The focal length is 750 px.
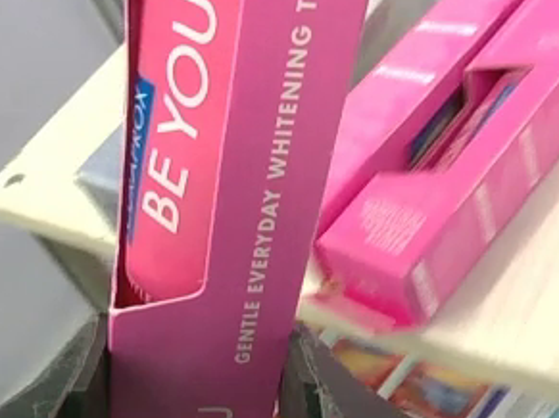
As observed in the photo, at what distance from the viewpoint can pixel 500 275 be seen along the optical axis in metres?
0.27

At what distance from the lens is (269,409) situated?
0.454 ft

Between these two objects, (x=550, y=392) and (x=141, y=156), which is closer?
(x=141, y=156)

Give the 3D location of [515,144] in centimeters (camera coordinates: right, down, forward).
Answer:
(8.1, -2.2, 26.8)

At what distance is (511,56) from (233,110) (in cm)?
21.5

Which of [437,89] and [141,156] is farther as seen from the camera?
[437,89]

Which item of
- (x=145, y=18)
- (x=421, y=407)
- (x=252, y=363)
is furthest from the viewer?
(x=421, y=407)

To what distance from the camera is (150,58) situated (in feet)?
0.37

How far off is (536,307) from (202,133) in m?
0.18

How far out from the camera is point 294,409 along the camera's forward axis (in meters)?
0.12

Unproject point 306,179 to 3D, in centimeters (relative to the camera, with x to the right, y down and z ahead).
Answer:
(0.4, -0.4, 11.5)

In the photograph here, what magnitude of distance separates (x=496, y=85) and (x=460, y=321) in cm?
9.5

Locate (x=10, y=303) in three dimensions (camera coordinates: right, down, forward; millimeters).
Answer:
(-311, 110, 839)

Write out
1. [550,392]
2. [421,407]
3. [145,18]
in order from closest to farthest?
[145,18] < [550,392] < [421,407]

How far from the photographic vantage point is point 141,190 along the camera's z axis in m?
0.12

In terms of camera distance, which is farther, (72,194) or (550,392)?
(72,194)

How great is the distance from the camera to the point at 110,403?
0.13 metres

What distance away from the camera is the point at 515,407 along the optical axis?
496mm

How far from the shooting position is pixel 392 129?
0.939ft

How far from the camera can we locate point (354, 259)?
0.845 feet

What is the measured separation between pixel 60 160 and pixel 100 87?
6.5cm

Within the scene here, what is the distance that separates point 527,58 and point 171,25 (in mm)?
216
